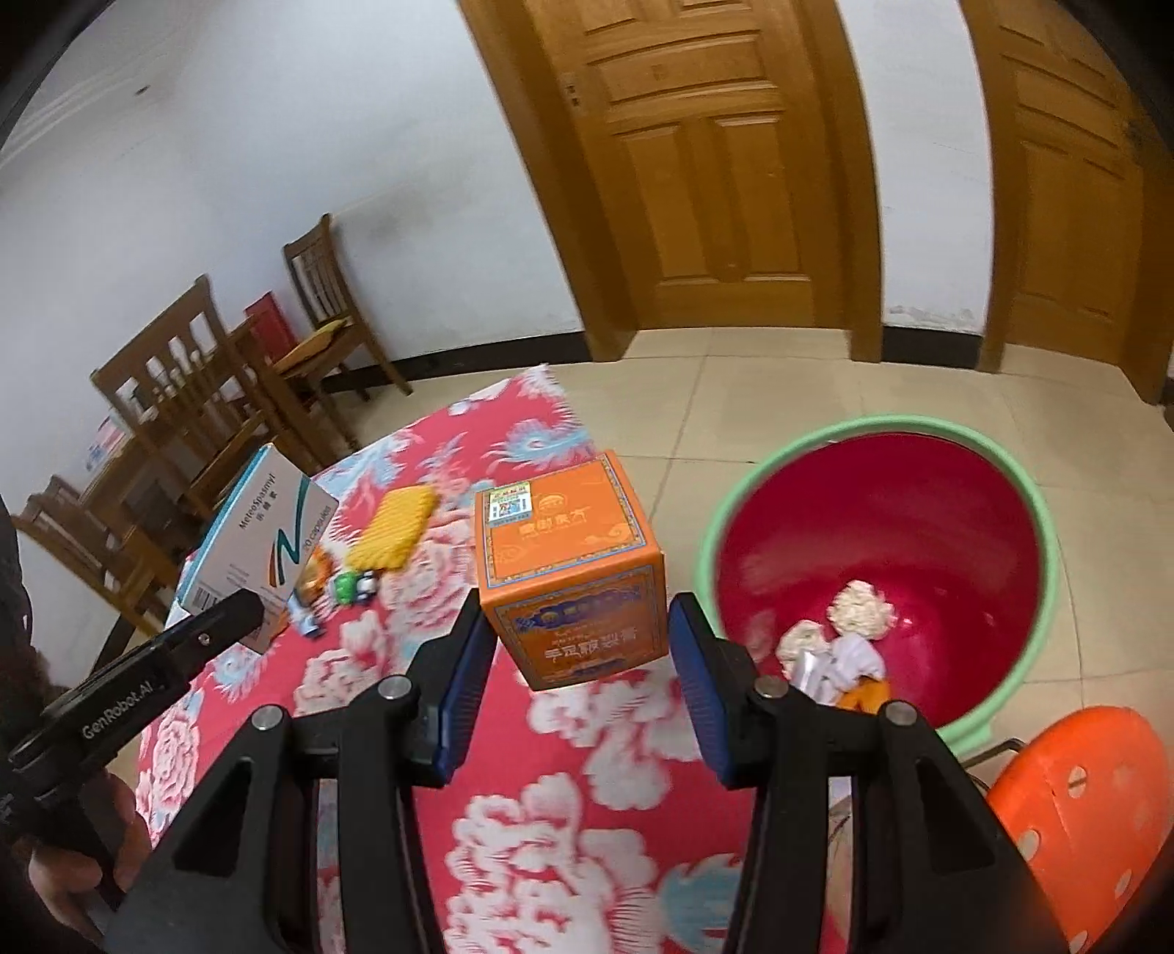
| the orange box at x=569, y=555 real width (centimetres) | 4 |
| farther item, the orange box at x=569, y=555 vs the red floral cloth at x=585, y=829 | red floral cloth |
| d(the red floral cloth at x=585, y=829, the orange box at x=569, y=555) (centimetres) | 15 |
